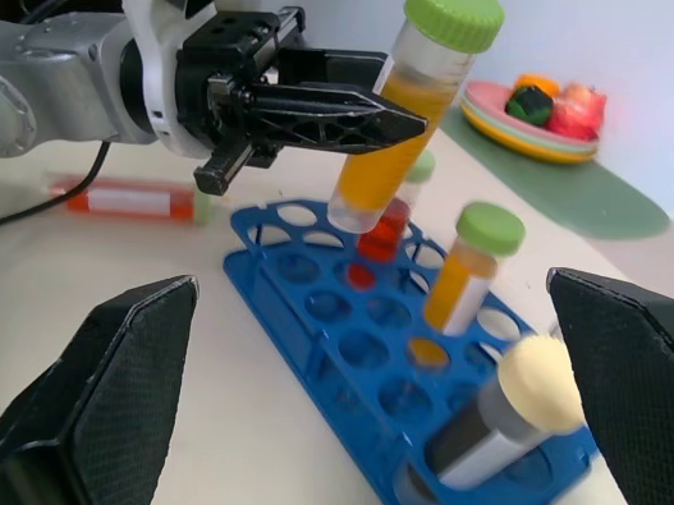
Looking through the camera, the rack @ x=342, y=379 is about 0.272 m away.
Looking through the camera, the orange tube @ x=473, y=269 is about 0.268 m away.
Looking through the camera, the loose red tube @ x=128, y=197 is about 0.358 m away.
Looking through the camera, point x=608, y=396 is about 0.081 m away.
Looking through the camera, point x=165, y=261 is about 0.348 m away.
Looking through the camera, point x=353, y=432 is about 0.269 m away.
Relative to the camera, point x=472, y=471 sits at a depth of 0.211 m.
From the lens, point x=574, y=242 is about 0.521 m away.
